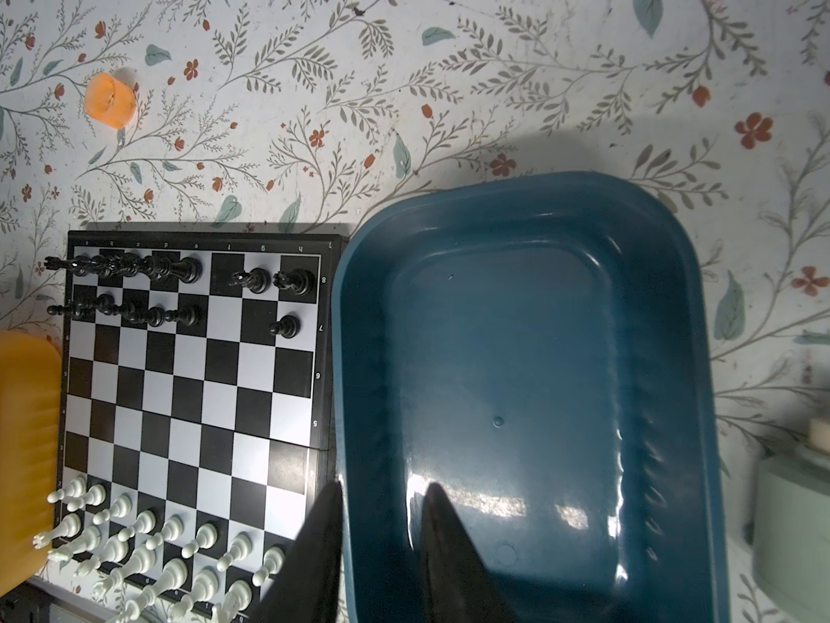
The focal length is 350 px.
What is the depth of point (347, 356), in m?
0.19
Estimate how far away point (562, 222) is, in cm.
19.6
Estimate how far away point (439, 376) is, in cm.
23.2
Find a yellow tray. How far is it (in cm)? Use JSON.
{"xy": [4, 381], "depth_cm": 29.5}
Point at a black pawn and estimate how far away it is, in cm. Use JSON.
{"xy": [285, 327], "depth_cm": 23.8}
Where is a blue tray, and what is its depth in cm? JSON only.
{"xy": [523, 386], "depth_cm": 21.7}
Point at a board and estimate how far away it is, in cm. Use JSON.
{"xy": [198, 409], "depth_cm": 27.7}
